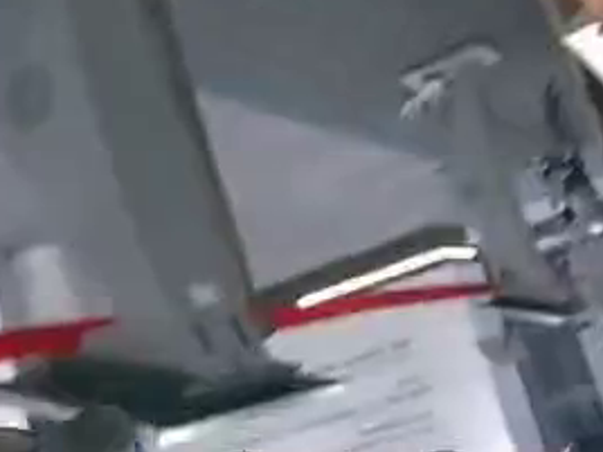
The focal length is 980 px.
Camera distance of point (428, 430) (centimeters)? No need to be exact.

I'd estimate 580 cm.

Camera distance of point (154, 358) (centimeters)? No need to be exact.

I'd estimate 129 cm.

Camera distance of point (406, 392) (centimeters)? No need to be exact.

I'd estimate 583 cm.

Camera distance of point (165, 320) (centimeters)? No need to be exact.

I'd estimate 129 cm.

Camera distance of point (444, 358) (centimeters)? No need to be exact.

I'd estimate 580 cm.

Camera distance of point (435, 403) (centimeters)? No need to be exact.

I'd estimate 580 cm.

